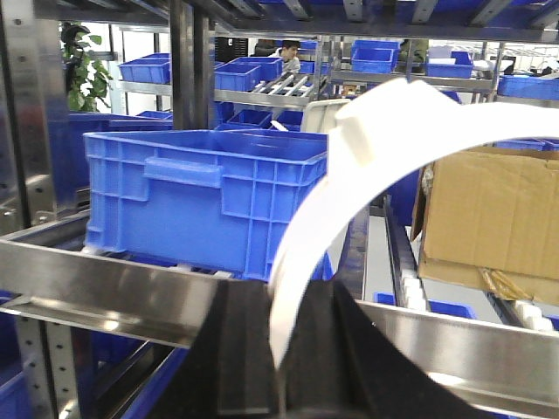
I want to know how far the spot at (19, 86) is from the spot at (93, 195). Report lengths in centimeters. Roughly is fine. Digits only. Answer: 19
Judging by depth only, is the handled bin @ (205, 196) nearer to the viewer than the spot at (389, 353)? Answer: no
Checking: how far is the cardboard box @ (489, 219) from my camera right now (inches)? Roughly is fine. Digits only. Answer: 24
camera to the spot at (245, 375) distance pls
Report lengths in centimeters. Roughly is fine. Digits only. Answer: 8
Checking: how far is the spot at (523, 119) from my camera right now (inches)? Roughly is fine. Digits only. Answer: 4
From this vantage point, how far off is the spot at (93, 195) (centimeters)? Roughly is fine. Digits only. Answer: 61
